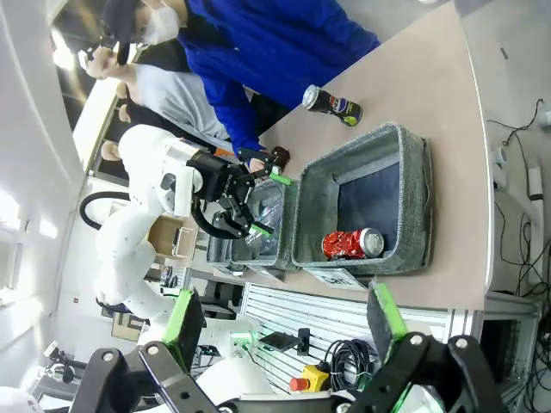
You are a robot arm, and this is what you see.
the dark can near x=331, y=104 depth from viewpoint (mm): 650
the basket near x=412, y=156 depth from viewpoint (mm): 435
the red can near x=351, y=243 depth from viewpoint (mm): 539
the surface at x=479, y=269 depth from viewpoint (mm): 354
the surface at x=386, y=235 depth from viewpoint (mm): 523
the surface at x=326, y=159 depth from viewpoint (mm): 624
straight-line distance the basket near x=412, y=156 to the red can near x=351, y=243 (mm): 190
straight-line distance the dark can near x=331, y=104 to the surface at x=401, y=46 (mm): 220
